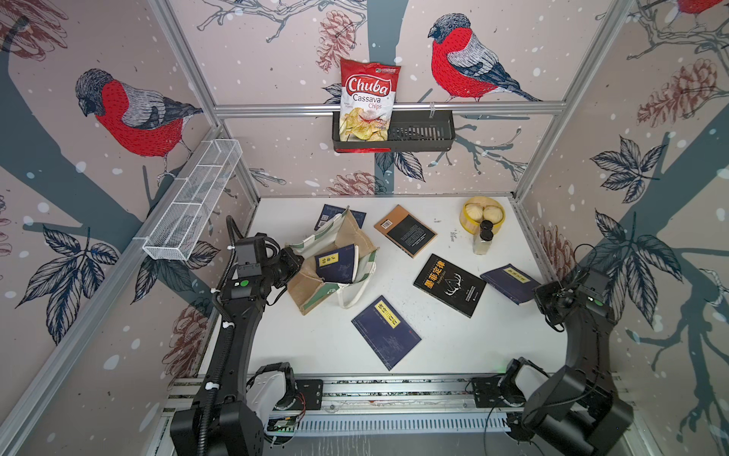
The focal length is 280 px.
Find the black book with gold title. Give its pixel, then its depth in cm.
(462, 291), 92.5 cm
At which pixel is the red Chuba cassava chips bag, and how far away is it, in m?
(368, 88), 0.839 m
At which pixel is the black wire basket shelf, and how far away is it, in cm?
(421, 130), 95.8 cm
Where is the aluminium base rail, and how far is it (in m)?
(431, 405), 0.732 m
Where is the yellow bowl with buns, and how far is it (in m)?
(474, 210), 1.095 m
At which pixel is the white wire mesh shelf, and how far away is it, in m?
(196, 186), 0.835 m
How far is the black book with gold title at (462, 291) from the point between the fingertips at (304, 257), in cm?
53.1
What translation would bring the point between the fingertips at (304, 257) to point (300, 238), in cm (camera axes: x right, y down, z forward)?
-0.4, -5.8, -2.3
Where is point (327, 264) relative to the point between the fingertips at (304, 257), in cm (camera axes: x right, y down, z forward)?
4.0, 4.4, 15.7
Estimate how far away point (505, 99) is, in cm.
95.0
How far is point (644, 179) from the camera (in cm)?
67.7
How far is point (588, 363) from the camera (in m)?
0.439
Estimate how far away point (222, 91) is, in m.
0.926
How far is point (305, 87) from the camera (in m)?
0.917
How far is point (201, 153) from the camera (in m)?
0.864
